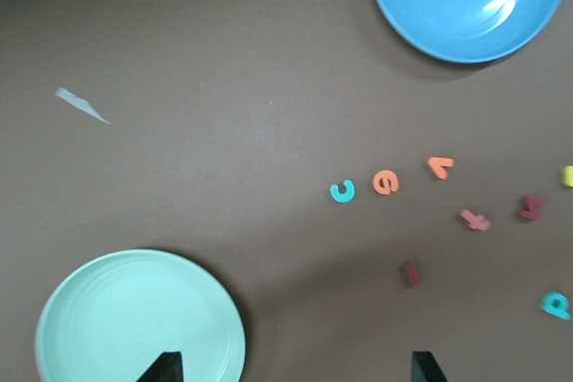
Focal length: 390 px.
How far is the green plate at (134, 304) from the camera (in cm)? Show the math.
True span ≈ 19.8 cm
Opposite edges: (41, 316), (243, 363)
Span in pixels = √((243 - 41)² + (363 - 316)²) = 207 px
Depth = focal length · true span / span in pixels = 390 · 19.8 / 207 = 37.3 cm
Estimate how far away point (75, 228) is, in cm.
38.3
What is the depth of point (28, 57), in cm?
36.4
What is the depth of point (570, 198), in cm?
42.3
